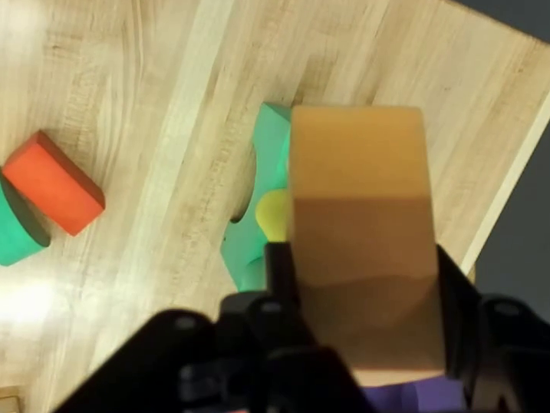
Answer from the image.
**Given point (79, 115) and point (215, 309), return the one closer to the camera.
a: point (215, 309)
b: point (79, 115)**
b: point (79, 115)

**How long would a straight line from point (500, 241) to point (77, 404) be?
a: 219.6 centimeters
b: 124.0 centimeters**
a: 219.6 centimeters

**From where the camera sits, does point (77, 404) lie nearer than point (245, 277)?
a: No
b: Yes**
b: Yes

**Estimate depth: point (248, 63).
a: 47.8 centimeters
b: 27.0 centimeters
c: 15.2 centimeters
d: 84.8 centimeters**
a: 47.8 centimeters

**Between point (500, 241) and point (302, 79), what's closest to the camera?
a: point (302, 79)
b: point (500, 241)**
a: point (302, 79)

